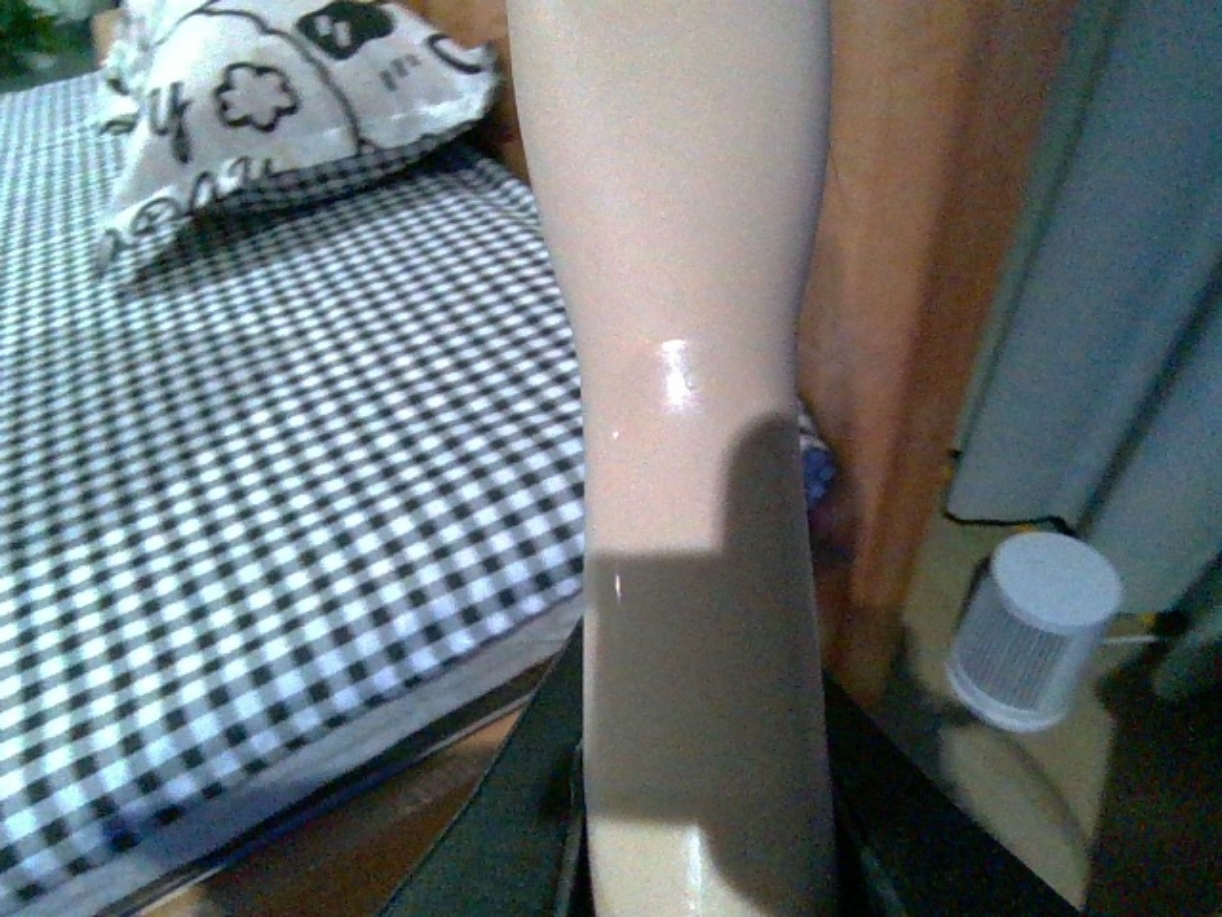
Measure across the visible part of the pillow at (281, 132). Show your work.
Real size ≈ 25.4 cm
Endpoints: (130, 132), (457, 132)
Size in the image = 457 − 130 = 327 px
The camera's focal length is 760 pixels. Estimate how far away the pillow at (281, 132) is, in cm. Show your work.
Depth = focal length × real size ÷ size in the image = 760 × 25.4 ÷ 327 = 59.0 cm
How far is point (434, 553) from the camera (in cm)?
39.4
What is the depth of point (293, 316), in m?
0.581
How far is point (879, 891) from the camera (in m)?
0.062
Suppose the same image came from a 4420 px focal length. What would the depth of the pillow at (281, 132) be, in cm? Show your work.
Depth = focal length × real size ÷ size in the image = 4420 × 25.4 ÷ 327 = 343.3 cm
